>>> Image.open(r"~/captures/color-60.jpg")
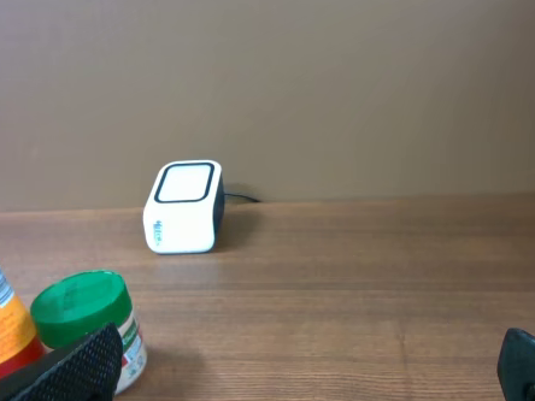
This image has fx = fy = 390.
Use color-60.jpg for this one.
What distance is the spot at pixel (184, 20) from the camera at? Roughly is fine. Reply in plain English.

Looking through the camera, the spot at pixel (184, 20) is about 22 inches away.

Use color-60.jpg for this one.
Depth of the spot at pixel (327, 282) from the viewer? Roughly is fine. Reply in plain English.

The camera sees the spot at pixel (327, 282) at a depth of 17 inches.

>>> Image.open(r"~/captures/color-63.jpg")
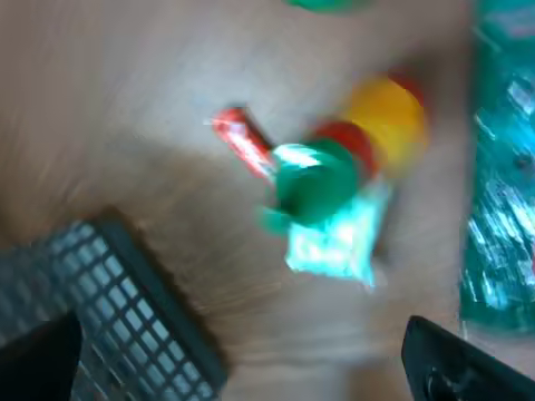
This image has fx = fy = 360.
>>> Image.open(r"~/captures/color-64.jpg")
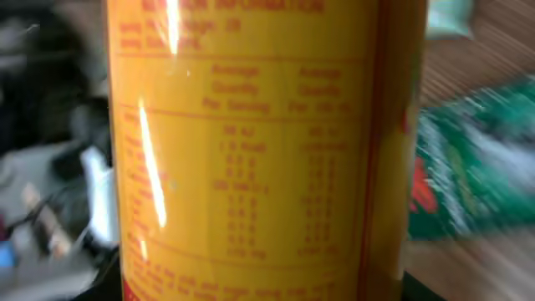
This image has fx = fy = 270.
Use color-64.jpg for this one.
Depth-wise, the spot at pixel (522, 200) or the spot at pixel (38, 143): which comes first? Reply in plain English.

Depth-wise, of the spot at pixel (522, 200) and the spot at pixel (38, 143), the nearer is the spot at pixel (522, 200).

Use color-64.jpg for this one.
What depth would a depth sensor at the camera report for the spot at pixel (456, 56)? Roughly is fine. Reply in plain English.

As far as I can tell, the spot at pixel (456, 56) is 9 inches from the camera.

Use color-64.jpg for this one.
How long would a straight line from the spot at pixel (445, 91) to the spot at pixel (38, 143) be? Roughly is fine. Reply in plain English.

From the spot at pixel (445, 91) to the spot at pixel (38, 143) it is 99 inches.

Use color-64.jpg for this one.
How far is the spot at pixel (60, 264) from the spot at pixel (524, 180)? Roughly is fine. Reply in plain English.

Measured point to point, the spot at pixel (60, 264) and the spot at pixel (524, 180) are 24 inches apart.

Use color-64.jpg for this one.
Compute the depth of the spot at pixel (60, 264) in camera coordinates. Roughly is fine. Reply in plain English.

The estimated depth of the spot at pixel (60, 264) from the camera is 17 inches.

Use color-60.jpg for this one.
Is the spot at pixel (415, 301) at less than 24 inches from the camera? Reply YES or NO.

YES

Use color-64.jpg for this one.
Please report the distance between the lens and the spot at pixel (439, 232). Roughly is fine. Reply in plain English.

In camera coordinates, the spot at pixel (439, 232) has a depth of 11 inches.

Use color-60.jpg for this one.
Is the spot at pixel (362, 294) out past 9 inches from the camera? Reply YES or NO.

YES

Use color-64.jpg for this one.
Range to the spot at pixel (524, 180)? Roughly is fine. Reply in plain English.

From where the picture was taken, the spot at pixel (524, 180) is about 9 inches away.

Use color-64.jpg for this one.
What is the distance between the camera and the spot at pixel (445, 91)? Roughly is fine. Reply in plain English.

The camera sees the spot at pixel (445, 91) at a depth of 10 inches.

